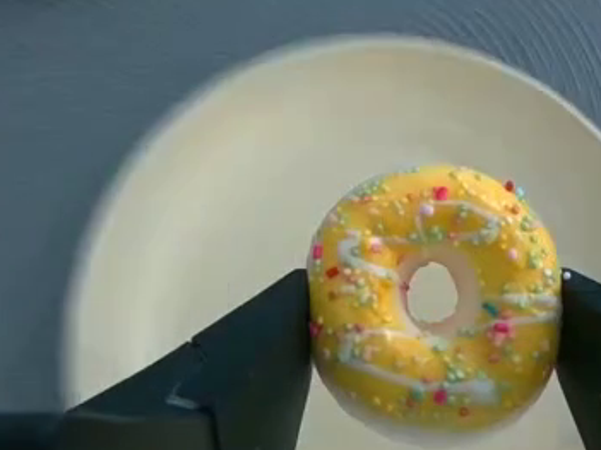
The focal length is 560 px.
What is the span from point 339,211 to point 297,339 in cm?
2.4

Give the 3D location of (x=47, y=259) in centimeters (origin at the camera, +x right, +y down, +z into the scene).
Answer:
(-8.7, 1.2, 21.2)

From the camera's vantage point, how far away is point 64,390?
199 millimetres

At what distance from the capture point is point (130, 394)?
6.5 centimetres

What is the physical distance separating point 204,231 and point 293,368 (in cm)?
12.2

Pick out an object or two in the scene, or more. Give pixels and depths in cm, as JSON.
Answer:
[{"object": "yellow sprinkled donut", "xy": [434, 301], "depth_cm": 20.2}, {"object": "pale-yellow plate", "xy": [187, 242], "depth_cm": 20.3}]

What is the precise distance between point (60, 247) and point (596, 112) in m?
0.22

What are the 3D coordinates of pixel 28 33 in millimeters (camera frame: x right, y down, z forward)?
(-107, -77, 238)

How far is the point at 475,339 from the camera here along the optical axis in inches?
3.58

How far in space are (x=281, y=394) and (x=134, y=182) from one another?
4.86 inches

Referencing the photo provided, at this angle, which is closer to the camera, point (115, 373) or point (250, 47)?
point (115, 373)

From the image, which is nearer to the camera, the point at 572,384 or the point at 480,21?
the point at 572,384

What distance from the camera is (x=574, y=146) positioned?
20.0 centimetres

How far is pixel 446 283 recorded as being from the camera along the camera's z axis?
204 millimetres

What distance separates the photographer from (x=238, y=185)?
0.686ft

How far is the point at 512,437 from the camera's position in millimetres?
184

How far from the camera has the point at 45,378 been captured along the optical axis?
7.89 inches

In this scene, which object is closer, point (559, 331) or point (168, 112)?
point (559, 331)
